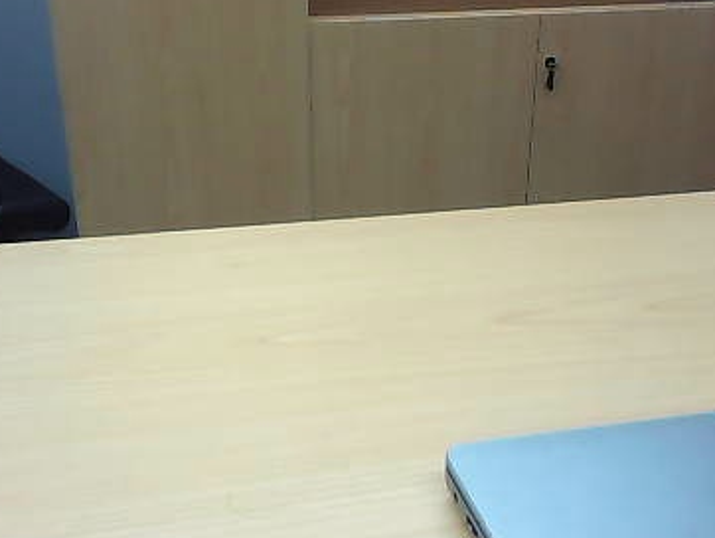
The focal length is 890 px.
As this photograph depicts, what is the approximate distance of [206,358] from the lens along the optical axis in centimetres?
52.4

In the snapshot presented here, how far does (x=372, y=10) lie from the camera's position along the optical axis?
2031 millimetres

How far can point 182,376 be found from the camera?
1.661 ft

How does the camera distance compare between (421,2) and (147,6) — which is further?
(421,2)

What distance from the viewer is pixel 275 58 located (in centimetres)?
186.6

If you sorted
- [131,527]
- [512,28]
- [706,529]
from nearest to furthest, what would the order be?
[706,529] < [131,527] < [512,28]

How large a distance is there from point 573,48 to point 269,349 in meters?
1.651

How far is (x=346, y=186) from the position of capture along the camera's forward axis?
2.012 m

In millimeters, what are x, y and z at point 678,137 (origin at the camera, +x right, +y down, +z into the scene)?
(758, -311, 2148)

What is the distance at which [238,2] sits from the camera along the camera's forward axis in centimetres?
180.8

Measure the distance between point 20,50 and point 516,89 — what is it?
4.003 feet

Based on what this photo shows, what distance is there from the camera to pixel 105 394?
1.598 feet

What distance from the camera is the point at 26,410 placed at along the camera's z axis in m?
0.472

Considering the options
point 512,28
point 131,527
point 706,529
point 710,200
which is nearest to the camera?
point 706,529

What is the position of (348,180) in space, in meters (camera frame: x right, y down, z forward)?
(-0.020, -0.197, 2.005)

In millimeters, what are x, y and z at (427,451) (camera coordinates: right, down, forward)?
(34, 89, 436)

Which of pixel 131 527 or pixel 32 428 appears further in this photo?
pixel 32 428

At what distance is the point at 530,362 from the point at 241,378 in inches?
6.56

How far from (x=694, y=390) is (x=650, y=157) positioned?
176.7 centimetres

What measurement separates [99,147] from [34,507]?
1.554 metres

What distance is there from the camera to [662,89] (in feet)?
6.862

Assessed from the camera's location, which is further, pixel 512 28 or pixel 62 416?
pixel 512 28

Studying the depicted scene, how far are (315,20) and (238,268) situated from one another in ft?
4.277
